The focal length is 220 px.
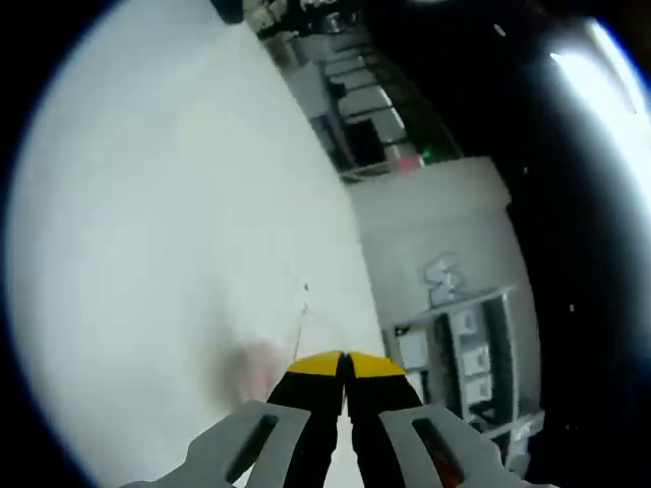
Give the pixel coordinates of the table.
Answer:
(153, 253)

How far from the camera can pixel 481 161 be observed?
2389 mm

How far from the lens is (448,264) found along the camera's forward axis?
2448mm

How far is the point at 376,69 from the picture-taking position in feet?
10.681

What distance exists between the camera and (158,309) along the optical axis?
0.083 metres

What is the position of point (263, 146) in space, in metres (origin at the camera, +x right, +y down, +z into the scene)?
(-0.100, -0.140, 0.250)

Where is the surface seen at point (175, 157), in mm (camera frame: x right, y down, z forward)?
(-117, -68, 109)

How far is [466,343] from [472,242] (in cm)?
129.0

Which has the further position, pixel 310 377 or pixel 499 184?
pixel 499 184

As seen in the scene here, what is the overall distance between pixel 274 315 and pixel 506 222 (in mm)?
3167

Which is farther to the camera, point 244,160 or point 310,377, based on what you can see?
point 244,160

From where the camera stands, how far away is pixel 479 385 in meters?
1.457

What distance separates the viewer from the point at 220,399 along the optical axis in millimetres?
98

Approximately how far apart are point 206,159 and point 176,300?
11.7 cm

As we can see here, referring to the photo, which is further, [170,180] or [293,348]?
[293,348]

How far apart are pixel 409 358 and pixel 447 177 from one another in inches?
89.97

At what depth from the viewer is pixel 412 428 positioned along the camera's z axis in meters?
0.045

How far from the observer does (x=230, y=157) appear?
0.177 meters
